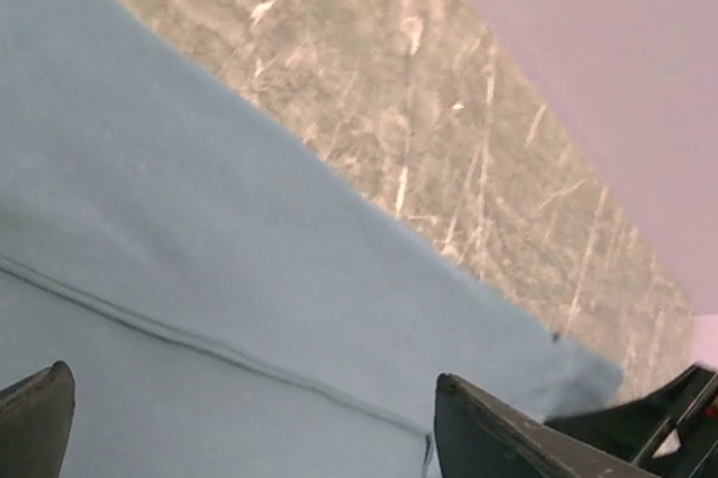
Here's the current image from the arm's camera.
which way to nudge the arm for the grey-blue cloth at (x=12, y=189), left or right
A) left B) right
A
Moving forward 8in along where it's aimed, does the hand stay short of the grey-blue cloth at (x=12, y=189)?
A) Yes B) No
B
